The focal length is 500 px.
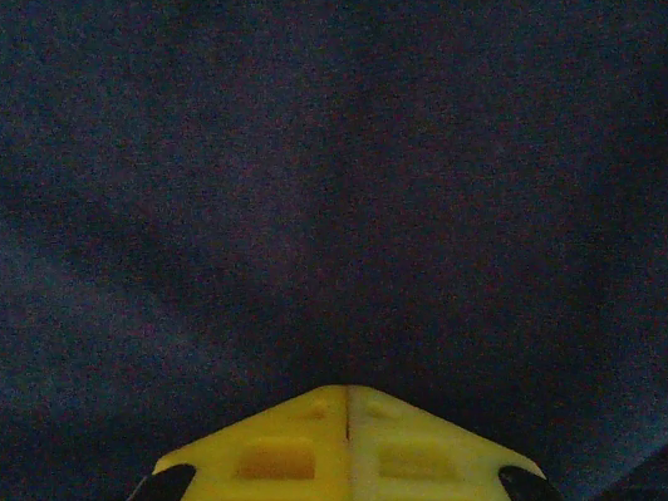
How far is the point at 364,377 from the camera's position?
0.095m

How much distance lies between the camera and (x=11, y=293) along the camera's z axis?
84mm

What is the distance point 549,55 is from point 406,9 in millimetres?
23

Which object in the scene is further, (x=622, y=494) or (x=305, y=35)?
(x=622, y=494)

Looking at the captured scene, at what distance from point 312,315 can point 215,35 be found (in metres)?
0.050

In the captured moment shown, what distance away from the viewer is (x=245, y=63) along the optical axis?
0.076 metres

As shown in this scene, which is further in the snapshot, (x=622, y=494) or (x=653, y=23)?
(x=622, y=494)

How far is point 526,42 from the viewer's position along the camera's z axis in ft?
0.239

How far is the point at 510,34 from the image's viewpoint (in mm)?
72

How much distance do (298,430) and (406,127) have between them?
5.0cm

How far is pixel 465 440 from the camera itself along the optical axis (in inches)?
2.79

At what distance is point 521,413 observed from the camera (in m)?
0.097

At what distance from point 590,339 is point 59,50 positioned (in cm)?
10.2

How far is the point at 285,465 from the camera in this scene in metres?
0.073

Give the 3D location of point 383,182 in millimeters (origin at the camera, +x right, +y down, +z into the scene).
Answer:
(8, -11, 83)

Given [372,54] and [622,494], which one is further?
[622,494]

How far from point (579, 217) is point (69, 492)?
113 millimetres

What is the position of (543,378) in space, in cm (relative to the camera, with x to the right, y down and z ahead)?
(4.0, 2.5, 9.5)

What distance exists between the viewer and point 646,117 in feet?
0.255

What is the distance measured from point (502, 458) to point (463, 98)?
53mm

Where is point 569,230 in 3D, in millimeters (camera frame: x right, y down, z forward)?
(41, -4, 86)
